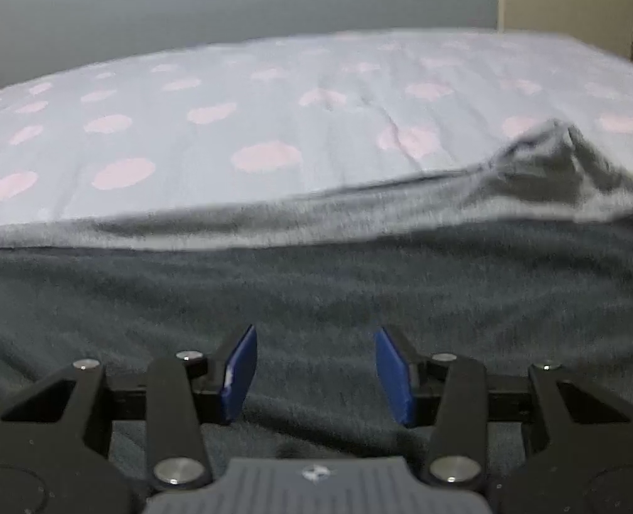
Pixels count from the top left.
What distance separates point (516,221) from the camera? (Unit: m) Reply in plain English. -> In this image, the depth of point (516,221) is roughly 0.311 m.
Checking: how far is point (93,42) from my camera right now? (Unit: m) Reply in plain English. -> Relative to the camera, point (93,42) sits at a depth of 1.658 m.
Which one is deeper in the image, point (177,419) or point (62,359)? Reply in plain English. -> Out of point (62,359) and point (177,419), the one further from the camera is point (62,359).
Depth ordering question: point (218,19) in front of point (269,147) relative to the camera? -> No.
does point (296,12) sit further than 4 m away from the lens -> No.
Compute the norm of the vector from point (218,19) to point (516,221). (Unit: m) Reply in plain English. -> A string stretched from point (218,19) to point (516,221) would measure 1.731 m.
